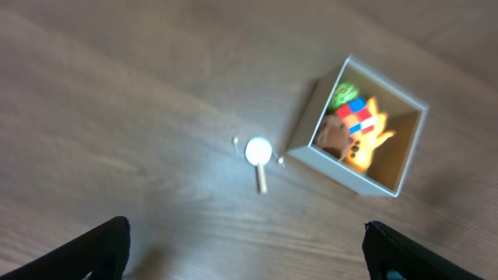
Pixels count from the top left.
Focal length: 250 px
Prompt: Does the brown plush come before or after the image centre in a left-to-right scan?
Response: After

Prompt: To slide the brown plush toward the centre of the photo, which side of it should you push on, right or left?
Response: Right

